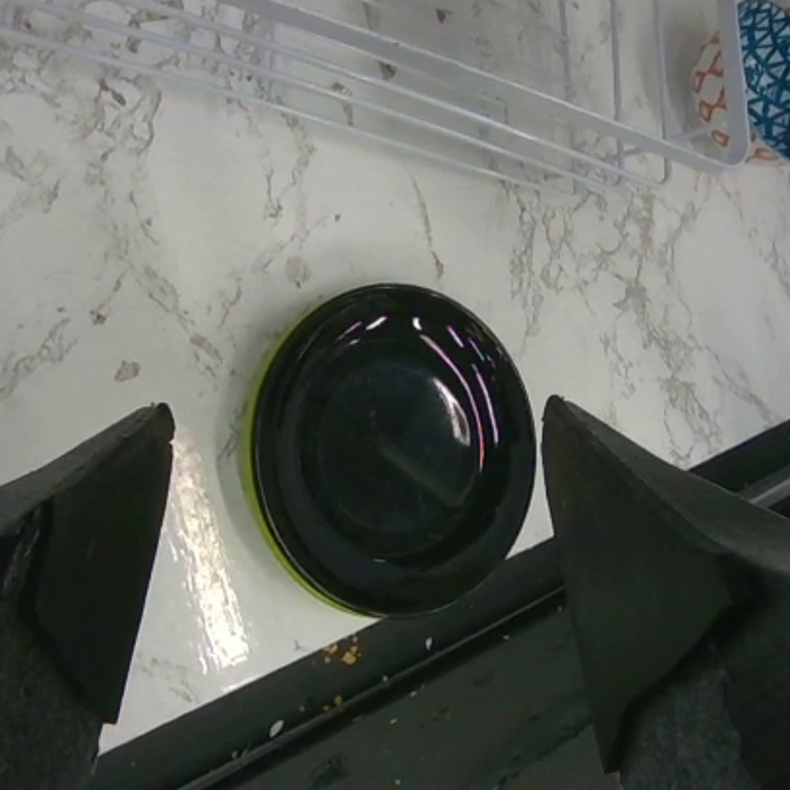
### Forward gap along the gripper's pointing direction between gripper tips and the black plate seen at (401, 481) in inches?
3.6 in

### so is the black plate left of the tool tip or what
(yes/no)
no

